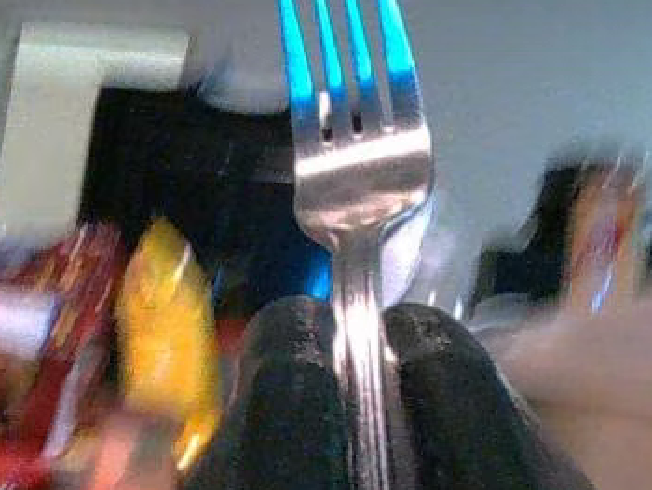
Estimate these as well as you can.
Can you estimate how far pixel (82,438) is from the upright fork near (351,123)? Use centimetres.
Approx. 48.9 cm
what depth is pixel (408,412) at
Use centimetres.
Approx. 7.4 cm
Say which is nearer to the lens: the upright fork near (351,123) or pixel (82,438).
The upright fork near (351,123)
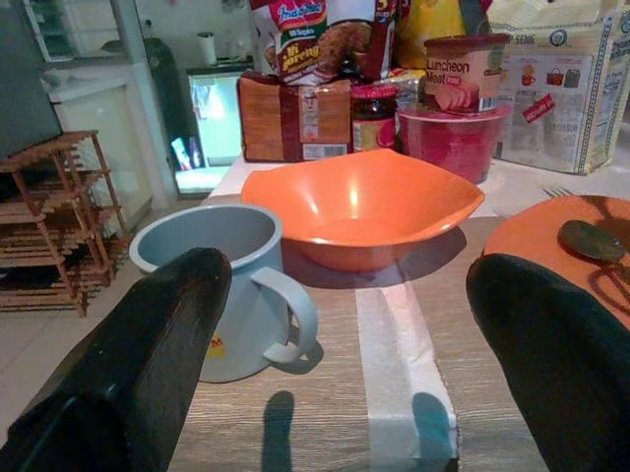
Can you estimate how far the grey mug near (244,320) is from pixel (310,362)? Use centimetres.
Approx. 5.7 cm
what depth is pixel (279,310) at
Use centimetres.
Approx. 22.7 cm
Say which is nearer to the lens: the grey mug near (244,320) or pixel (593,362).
Pixel (593,362)
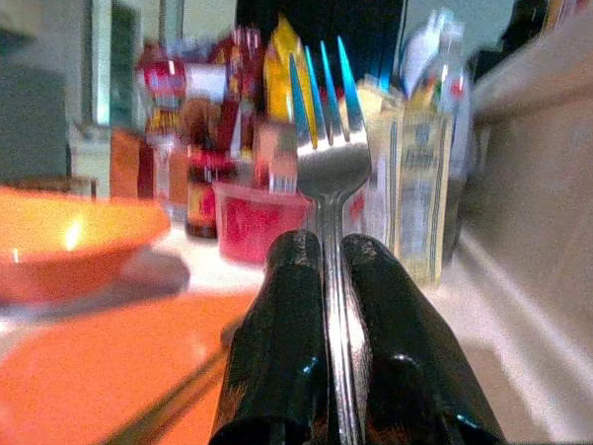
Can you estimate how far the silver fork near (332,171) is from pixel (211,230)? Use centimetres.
Approx. 40.2 cm
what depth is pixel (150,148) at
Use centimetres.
Approx. 56.5 cm
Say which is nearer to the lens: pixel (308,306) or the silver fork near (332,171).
Pixel (308,306)
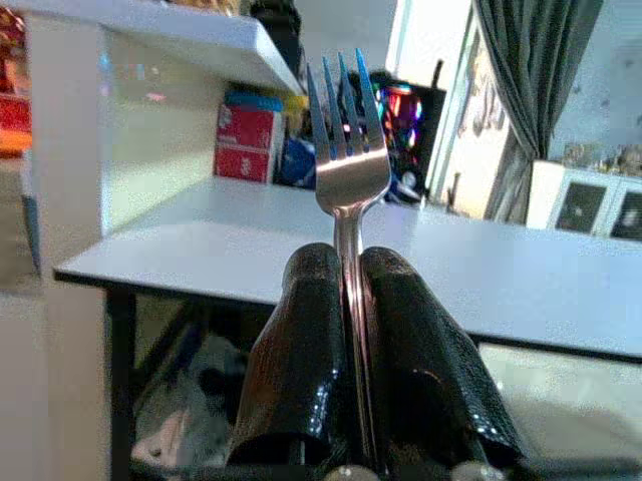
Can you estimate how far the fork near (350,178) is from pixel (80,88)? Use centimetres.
Approx. 50.6 cm
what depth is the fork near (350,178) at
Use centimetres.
Approx. 11.9 cm
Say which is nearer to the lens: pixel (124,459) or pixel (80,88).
Pixel (80,88)
